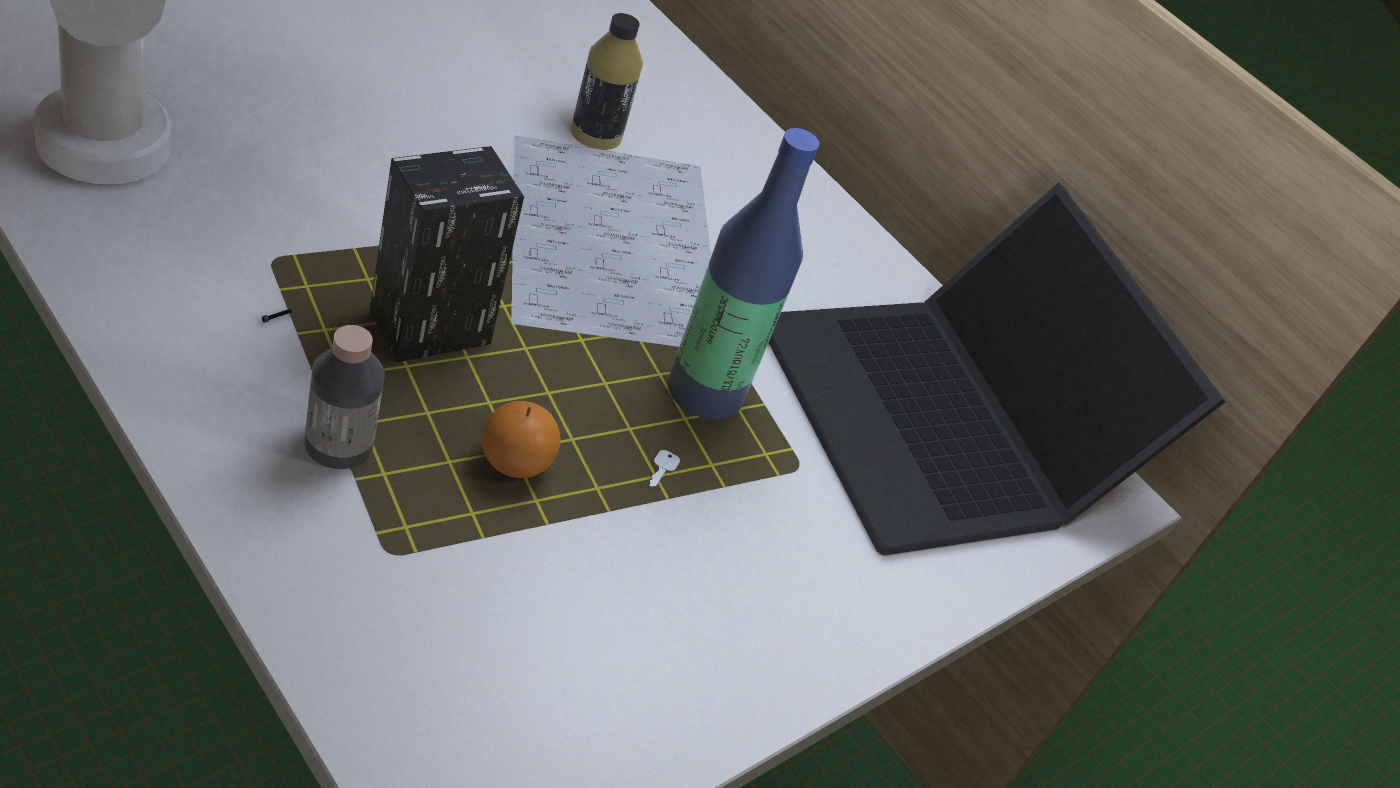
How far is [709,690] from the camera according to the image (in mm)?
1176

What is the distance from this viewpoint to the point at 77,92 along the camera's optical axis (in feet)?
4.406

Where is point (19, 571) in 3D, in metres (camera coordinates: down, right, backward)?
(0.233, -0.892, -1.932)

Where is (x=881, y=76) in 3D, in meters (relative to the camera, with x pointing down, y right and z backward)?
(-0.373, 0.213, -1.733)

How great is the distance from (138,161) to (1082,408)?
0.926 m

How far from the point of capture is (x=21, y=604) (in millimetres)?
1900

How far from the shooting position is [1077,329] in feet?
4.734

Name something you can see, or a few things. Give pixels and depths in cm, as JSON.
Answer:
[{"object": "bottle", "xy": [344, 400], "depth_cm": 117.2}]

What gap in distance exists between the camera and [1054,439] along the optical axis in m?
1.427

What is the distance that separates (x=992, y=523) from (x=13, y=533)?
1.332 metres

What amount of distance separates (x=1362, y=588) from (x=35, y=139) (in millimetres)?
2236

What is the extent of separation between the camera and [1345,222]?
4.401 feet

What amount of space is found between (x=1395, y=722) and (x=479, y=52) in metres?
1.803

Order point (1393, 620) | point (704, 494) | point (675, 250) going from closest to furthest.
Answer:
1. point (704, 494)
2. point (675, 250)
3. point (1393, 620)

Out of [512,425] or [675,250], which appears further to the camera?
[675,250]

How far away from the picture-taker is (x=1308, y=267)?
1383 mm

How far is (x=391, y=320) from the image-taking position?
4.334ft

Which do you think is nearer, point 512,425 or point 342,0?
point 512,425
